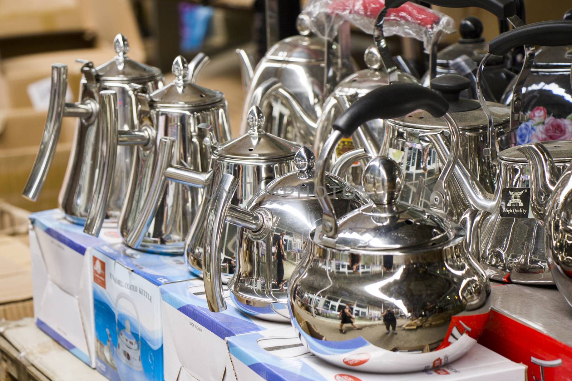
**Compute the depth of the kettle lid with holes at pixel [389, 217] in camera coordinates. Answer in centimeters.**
I'd estimate 93.1 centimeters.

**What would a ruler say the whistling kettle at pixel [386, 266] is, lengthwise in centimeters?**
23.6 centimeters end to end.

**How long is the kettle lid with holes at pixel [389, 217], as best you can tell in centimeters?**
It measures roughly 11.4 centimeters.

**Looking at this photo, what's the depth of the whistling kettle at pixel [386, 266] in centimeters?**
The whistling kettle at pixel [386, 266] sits about 91.3 centimeters away.

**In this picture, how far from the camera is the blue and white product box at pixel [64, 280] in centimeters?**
Around 141.9 centimeters.

